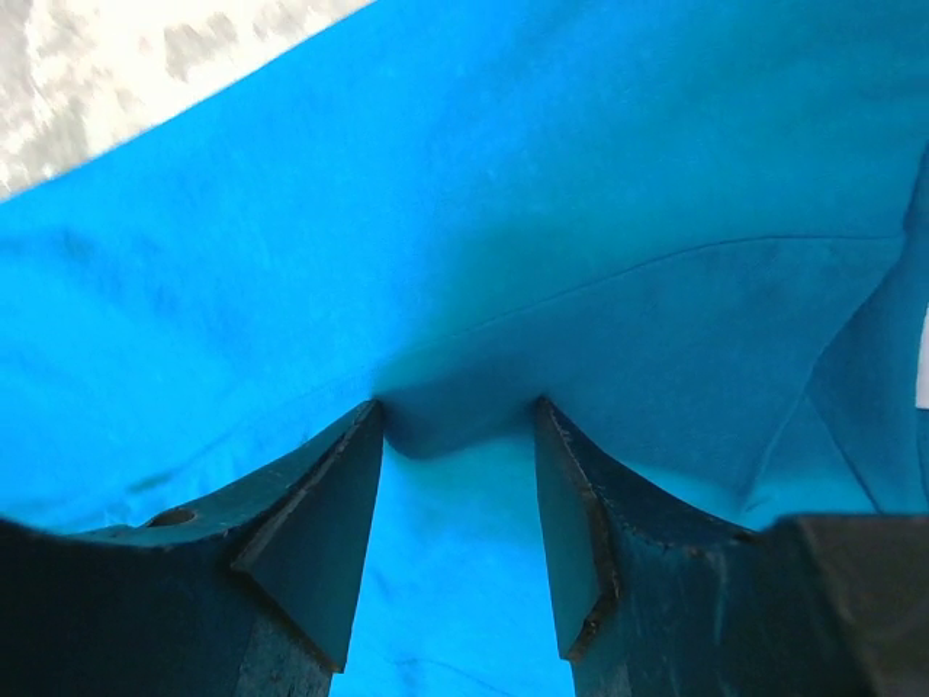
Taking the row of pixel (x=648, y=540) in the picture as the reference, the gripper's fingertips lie above it.
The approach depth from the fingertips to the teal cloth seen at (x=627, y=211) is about 0.02 metres.
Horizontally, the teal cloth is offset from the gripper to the right.
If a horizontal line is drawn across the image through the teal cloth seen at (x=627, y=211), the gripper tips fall below it.
